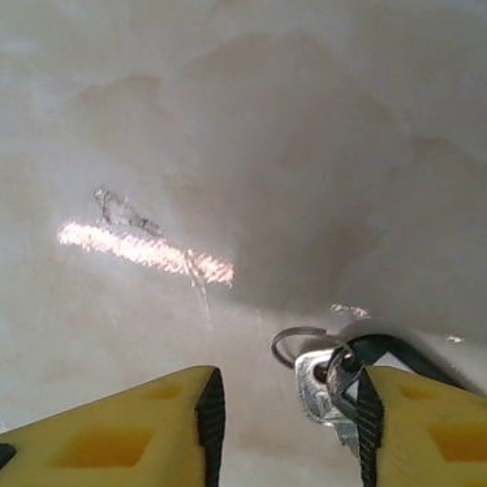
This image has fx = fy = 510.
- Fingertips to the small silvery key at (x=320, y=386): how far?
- 2.5 centimetres
